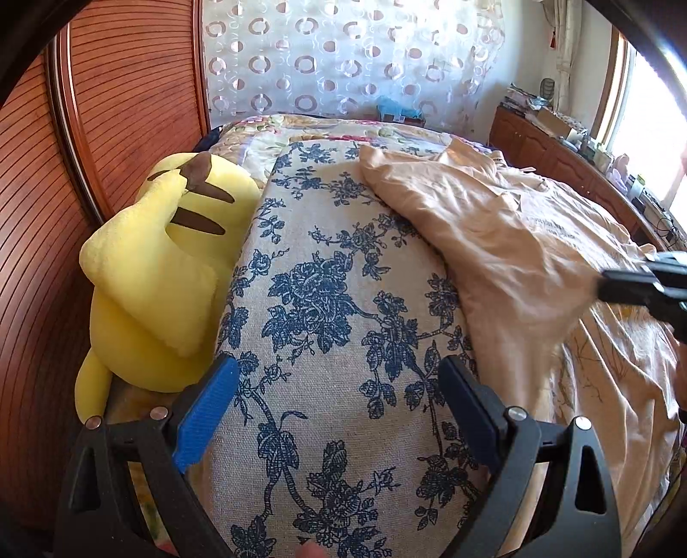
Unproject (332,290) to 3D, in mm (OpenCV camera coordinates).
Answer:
(-2, 1, 148)

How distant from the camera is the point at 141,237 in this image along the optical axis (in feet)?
0.736

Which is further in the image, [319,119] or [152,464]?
[319,119]

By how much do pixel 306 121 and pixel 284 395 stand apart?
1.275m

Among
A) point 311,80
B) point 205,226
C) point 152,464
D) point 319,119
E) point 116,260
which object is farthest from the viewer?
point 311,80

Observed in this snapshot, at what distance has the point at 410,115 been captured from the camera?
153.7 cm

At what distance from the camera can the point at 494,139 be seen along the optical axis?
5.548ft

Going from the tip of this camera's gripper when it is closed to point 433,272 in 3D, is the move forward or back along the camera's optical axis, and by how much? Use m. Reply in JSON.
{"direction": "forward", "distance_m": 0.032}

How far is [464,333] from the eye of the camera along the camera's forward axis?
0.135 meters

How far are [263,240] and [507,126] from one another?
229.6cm

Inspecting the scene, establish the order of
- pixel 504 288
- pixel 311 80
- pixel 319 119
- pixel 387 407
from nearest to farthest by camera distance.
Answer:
pixel 387 407
pixel 504 288
pixel 319 119
pixel 311 80

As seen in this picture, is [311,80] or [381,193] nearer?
[381,193]

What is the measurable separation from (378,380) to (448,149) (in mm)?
287

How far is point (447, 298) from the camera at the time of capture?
0.150 m

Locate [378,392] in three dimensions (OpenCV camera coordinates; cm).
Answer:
(1.9, 4.7, 11.3)

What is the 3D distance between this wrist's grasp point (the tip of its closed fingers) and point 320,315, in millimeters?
23

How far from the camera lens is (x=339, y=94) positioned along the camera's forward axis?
1527 millimetres

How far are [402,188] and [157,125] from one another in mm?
791

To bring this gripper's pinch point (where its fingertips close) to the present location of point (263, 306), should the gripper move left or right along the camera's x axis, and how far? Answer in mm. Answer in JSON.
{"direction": "left", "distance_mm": 38}

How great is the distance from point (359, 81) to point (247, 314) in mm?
1989

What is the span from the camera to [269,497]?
0.079 m

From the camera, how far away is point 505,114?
4.790 ft

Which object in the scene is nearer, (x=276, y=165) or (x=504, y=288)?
(x=504, y=288)

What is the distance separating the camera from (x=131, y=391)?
27.8cm

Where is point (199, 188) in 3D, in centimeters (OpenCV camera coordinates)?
(-19.4, -14.2, 32.2)

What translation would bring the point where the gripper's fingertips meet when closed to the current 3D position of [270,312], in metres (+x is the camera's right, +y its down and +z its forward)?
(-0.034, -0.022, 0.005)

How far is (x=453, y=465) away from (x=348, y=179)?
0.760ft
